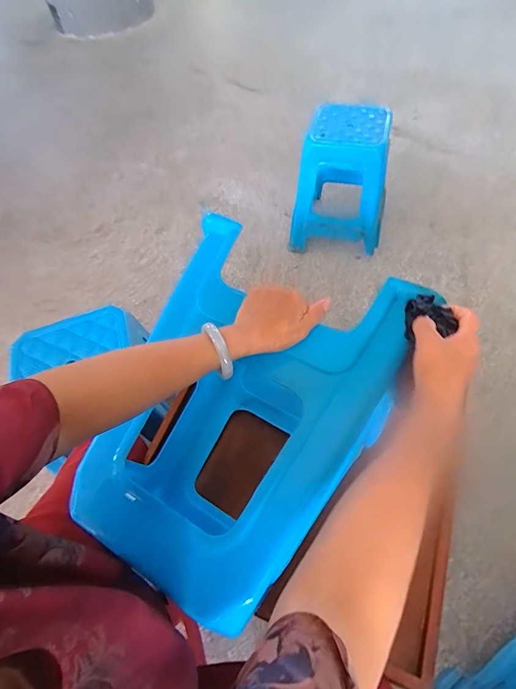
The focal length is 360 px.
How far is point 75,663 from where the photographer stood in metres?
0.29

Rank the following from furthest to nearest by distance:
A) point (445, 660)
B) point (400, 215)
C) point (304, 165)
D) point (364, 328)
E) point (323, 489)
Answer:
point (400, 215) > point (304, 165) > point (445, 660) > point (364, 328) > point (323, 489)

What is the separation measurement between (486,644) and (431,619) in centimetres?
48.0

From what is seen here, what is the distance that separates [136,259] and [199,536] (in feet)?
5.03

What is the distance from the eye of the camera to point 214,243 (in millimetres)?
545

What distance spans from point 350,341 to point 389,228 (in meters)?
1.40

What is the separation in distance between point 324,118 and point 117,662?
62.26 inches

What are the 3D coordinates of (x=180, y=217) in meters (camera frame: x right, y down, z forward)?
(-0.366, -0.595, 1.695)

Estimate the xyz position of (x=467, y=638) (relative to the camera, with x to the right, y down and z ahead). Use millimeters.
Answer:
(495, 694, 854)

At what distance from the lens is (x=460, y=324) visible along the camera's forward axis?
1.365 ft

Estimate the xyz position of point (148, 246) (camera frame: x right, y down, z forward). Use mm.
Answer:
(-536, -476, 1764)

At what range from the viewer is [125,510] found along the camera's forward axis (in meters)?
0.44

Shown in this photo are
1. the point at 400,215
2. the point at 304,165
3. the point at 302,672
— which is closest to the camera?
the point at 302,672

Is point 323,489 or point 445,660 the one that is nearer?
point 323,489

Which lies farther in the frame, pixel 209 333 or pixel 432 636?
pixel 432 636

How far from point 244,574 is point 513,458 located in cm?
102.2

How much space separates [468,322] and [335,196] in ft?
5.14

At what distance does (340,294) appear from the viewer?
151.8 cm

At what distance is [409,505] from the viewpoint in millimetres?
318

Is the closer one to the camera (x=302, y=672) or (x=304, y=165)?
(x=302, y=672)

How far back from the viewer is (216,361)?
415 millimetres

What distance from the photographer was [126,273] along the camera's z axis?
1.65 metres

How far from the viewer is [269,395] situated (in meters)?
0.77
